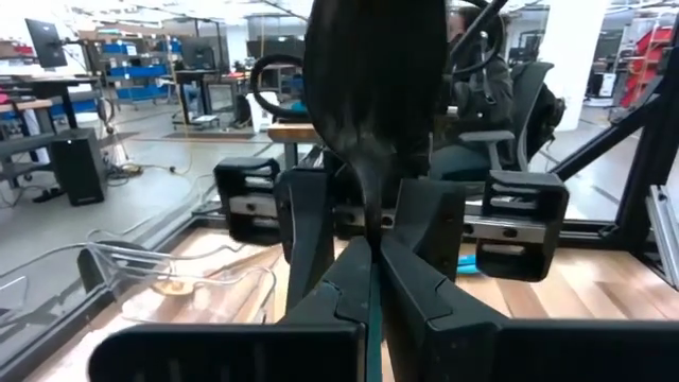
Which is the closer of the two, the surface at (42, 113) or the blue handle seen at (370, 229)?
The blue handle seen at (370, 229).
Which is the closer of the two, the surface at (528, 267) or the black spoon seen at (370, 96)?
The black spoon seen at (370, 96).
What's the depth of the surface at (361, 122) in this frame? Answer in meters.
Roughly 0.104 meters.
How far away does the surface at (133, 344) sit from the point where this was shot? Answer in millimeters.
Roughly 35 millimeters.
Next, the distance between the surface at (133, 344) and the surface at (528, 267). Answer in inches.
Roughly 7.4 inches.
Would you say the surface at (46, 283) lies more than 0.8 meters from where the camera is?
Yes.
